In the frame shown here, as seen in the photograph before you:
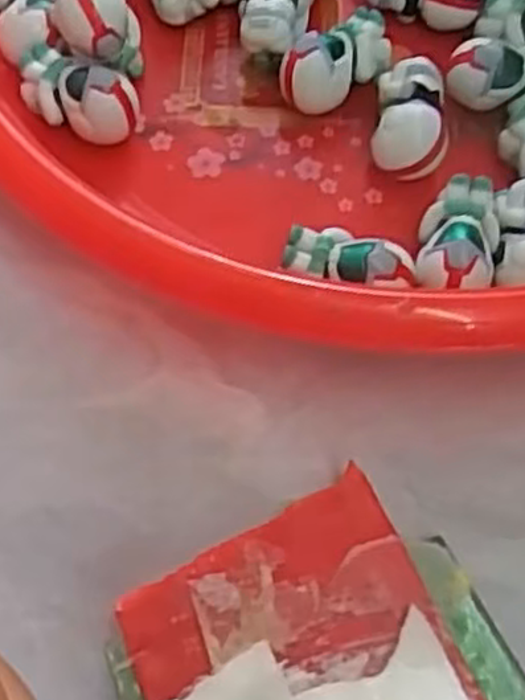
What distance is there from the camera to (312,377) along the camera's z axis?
0.169 m

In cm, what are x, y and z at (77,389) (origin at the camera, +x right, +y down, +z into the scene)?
(-3.3, 0.7, 16.6)

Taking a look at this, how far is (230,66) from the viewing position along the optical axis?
196mm

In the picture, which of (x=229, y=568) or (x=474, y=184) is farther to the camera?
(x=474, y=184)

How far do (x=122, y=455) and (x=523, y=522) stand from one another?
70 millimetres

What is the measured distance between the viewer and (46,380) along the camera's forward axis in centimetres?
16.7

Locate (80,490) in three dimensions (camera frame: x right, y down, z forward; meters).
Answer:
(-0.031, 0.024, 0.159)

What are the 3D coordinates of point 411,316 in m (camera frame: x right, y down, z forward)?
(0.023, -0.005, 0.142)

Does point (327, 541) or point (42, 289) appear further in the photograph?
point (42, 289)

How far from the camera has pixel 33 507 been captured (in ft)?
0.518

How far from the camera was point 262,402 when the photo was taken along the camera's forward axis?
167 mm

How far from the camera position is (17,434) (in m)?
0.164

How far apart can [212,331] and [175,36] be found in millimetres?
70

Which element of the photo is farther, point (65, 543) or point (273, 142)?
point (273, 142)

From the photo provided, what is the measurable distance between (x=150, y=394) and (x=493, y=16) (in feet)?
0.345

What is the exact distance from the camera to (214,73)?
7.71 inches

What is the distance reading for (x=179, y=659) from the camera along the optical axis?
0.144 m

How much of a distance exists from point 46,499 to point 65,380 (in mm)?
22

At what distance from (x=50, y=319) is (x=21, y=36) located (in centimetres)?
5.9

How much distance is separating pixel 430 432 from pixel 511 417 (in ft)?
0.050

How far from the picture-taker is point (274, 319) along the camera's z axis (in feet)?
0.480
